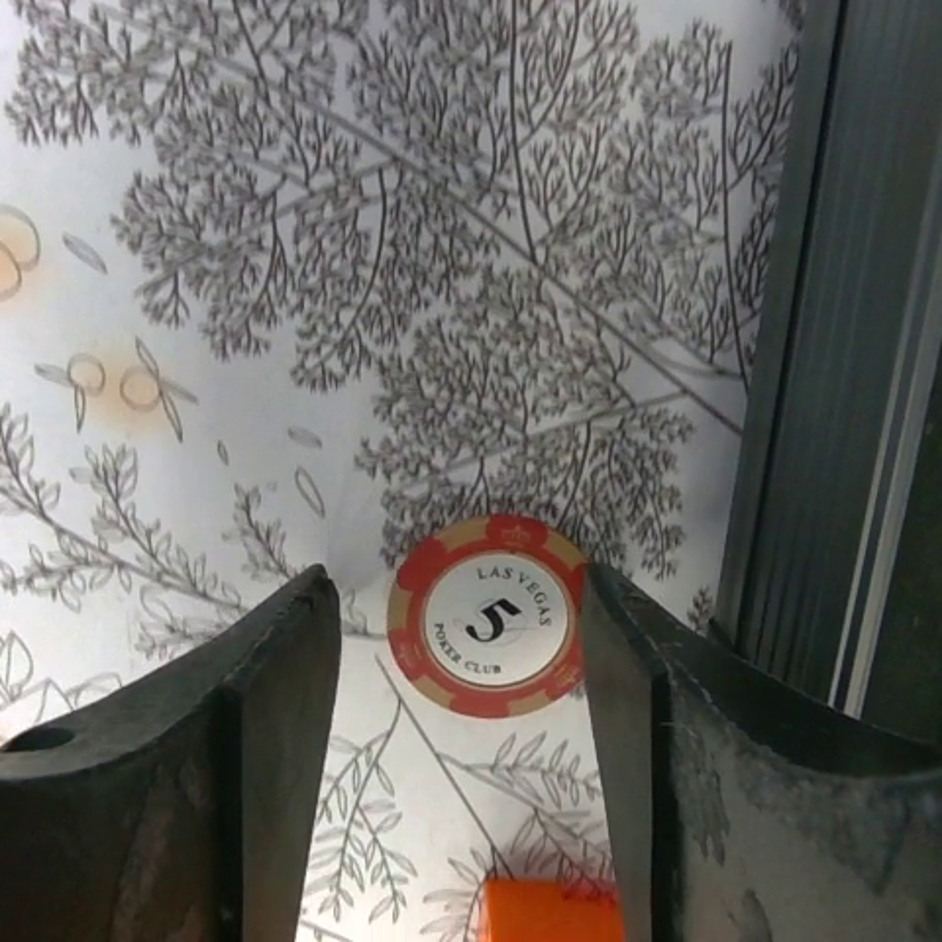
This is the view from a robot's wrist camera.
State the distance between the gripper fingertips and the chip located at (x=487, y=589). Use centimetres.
0.7 cm
